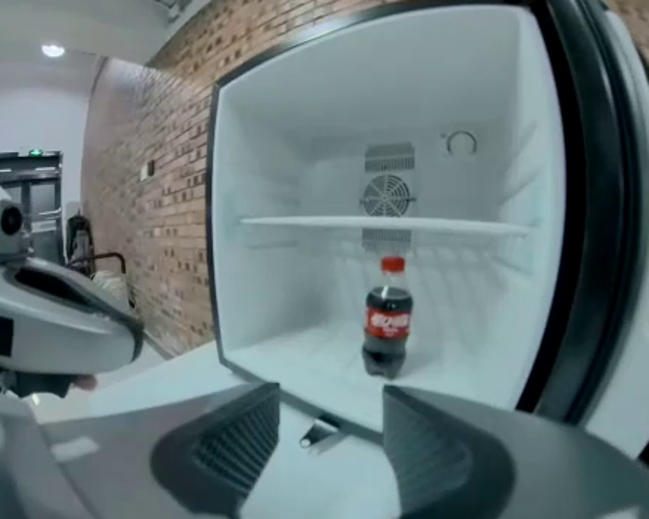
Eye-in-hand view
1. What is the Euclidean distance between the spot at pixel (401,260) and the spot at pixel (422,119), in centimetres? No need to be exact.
25
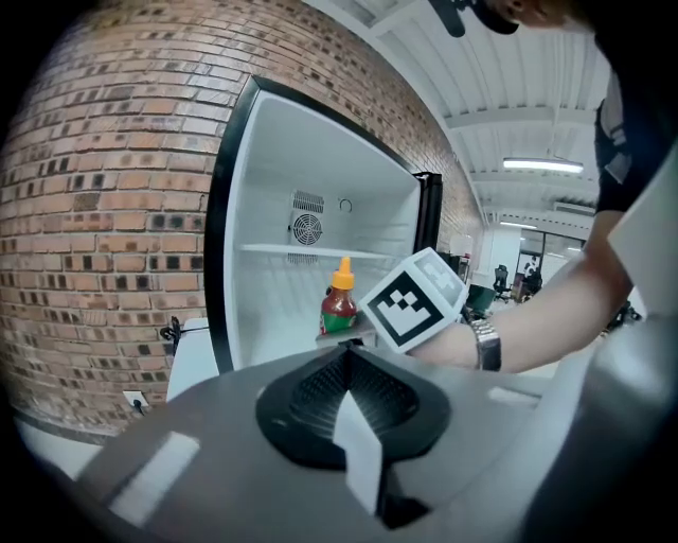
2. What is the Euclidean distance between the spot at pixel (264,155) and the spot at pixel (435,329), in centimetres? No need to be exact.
38
